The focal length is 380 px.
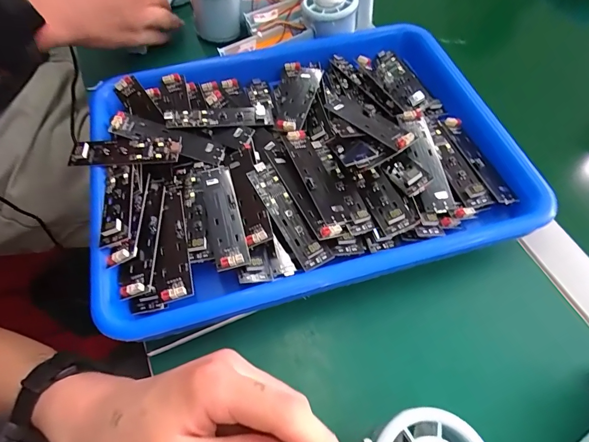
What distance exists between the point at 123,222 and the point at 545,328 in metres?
0.312

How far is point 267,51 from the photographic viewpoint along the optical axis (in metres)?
0.382

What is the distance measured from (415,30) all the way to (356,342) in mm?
319

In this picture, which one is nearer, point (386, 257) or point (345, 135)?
point (386, 257)

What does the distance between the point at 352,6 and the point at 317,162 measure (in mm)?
191

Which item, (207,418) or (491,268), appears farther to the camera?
(491,268)

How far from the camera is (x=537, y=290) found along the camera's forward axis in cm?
27.7

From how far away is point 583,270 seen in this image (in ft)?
1.079

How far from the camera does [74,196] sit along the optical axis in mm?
451

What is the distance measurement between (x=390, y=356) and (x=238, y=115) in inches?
9.21

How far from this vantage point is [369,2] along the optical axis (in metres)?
0.432

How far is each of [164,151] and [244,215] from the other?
8.2 centimetres

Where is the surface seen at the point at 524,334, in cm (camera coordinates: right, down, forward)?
(16.6, 8.2, 27.2)

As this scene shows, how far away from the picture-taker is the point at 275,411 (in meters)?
0.181

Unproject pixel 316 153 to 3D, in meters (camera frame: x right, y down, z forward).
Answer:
(0.019, -0.056, 0.314)

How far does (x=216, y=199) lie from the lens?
28.7 cm

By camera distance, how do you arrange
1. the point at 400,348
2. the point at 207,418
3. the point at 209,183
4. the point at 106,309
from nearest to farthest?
1. the point at 207,418
2. the point at 106,309
3. the point at 400,348
4. the point at 209,183

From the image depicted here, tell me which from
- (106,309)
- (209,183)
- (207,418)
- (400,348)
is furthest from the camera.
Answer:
(209,183)

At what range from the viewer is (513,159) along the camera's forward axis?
0.303m

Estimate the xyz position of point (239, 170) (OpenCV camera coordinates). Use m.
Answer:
(-0.045, -0.042, 0.308)

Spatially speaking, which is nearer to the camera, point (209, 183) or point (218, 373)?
point (218, 373)

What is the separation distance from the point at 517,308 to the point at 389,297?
0.095m

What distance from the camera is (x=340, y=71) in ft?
1.236
